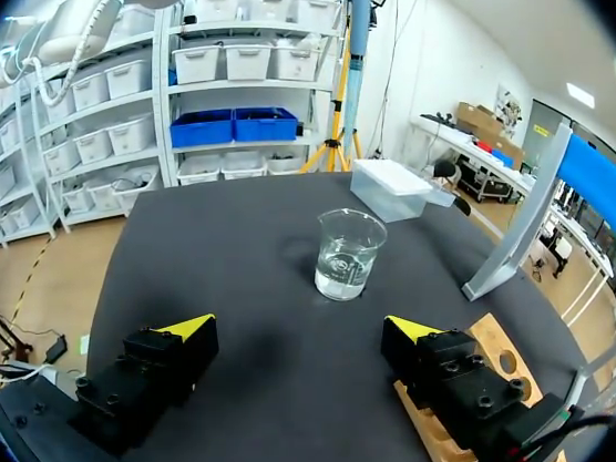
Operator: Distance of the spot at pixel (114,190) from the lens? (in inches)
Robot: 47.6 in.
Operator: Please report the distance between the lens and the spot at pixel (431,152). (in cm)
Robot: 258.2 cm.
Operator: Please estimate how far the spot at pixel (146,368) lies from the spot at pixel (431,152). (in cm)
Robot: 319.3 cm.
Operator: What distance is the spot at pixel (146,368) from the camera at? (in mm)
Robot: 70 mm.
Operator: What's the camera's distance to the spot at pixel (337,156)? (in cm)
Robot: 186.7 cm.
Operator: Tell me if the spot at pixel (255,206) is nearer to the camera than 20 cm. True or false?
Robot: False.
